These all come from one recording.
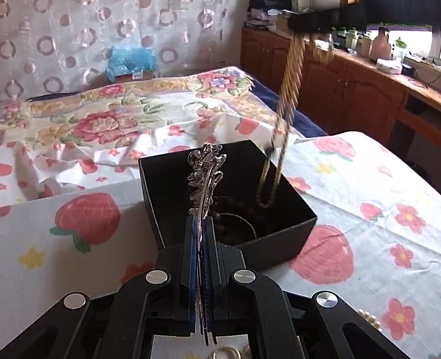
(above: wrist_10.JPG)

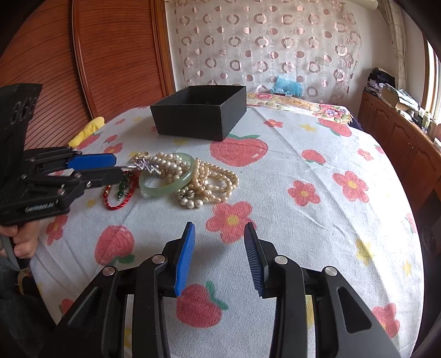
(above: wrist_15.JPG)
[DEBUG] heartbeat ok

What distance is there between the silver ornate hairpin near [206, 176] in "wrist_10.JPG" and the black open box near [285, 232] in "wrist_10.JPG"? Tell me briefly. Straight line: 9.5 cm.
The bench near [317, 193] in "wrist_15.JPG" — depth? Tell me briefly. About 16.2 cm from the camera.
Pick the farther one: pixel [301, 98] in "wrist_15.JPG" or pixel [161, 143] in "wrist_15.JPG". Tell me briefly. pixel [301, 98] in "wrist_15.JPG"
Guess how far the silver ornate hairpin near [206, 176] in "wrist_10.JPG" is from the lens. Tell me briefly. I'd say 13.9 cm.
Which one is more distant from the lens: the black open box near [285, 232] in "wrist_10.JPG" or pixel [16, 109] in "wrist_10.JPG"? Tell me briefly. The more distant is pixel [16, 109] in "wrist_10.JPG".
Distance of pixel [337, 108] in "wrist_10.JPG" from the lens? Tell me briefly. Maybe 146.2 cm.
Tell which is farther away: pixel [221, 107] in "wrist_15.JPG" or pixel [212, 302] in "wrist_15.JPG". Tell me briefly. It's pixel [221, 107] in "wrist_15.JPG".
